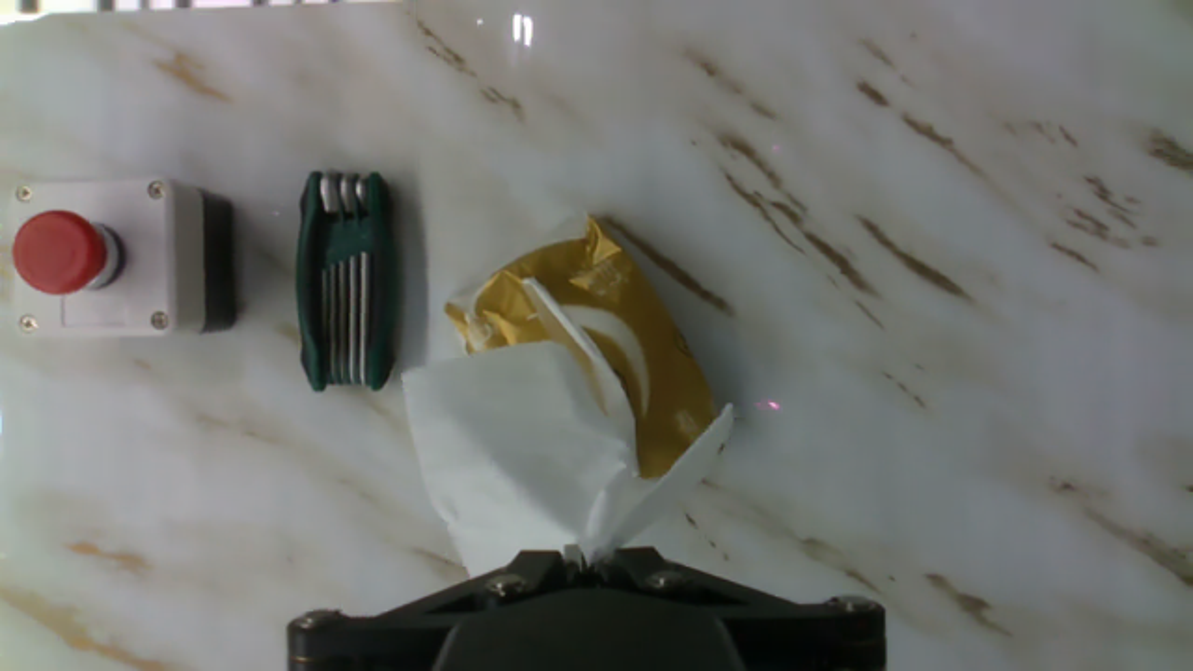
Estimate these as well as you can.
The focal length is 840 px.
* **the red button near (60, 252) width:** 3.4 cm
